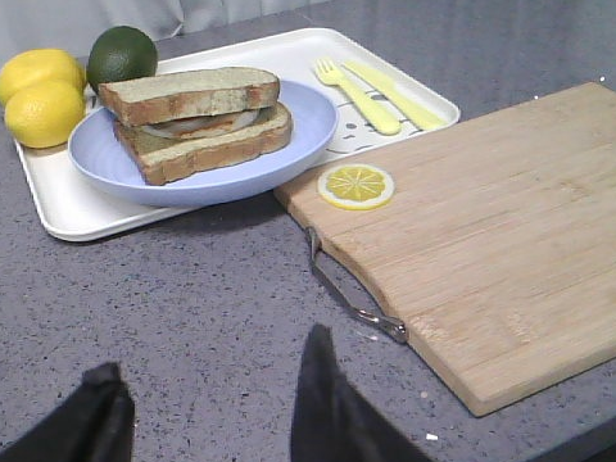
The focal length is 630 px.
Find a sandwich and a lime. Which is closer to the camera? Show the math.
Sandwich: pixel (186, 122), depth ≈ 51.5 cm
Lime: pixel (123, 51), depth ≈ 60.4 cm
Depths: 51.5 < 60.4
Closer: sandwich
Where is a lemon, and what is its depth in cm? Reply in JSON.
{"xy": [37, 64], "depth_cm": 59.0}
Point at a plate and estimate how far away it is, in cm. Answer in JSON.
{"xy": [107, 166], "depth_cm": 53.7}
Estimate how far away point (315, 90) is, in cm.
54.7
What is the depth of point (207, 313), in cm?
41.0
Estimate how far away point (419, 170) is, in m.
0.491
